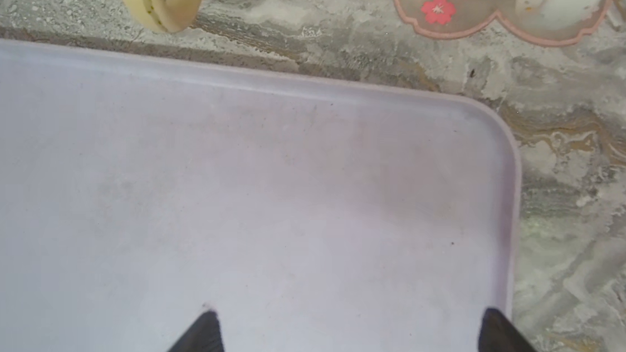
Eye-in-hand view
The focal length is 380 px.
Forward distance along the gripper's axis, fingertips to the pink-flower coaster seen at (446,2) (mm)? About 158 mm along the axis.
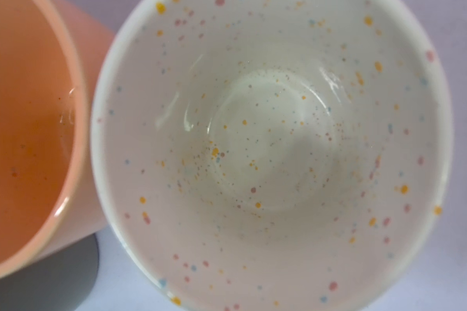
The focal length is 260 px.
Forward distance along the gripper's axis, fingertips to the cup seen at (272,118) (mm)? About 72 mm along the axis.
